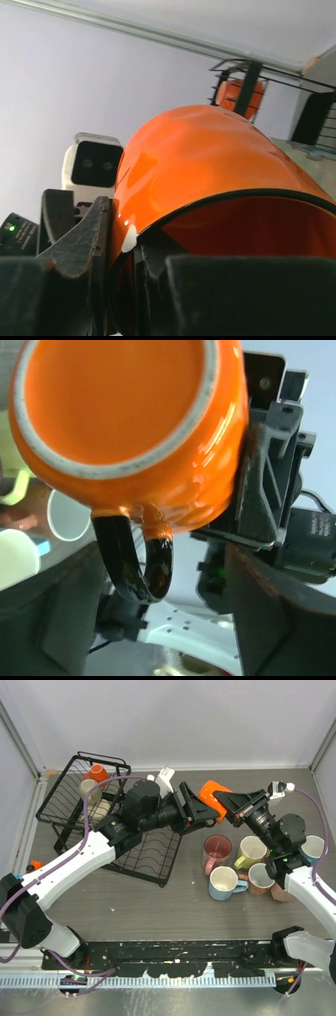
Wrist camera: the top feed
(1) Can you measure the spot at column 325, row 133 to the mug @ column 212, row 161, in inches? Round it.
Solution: 23 inches
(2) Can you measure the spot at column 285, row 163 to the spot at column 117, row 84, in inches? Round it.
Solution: 31 inches
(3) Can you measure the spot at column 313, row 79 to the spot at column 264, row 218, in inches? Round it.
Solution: 29 inches
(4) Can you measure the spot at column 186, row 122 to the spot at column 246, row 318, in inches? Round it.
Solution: 4 inches
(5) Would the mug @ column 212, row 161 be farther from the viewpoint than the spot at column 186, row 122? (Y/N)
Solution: N
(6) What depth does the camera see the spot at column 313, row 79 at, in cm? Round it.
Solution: 78 centimeters
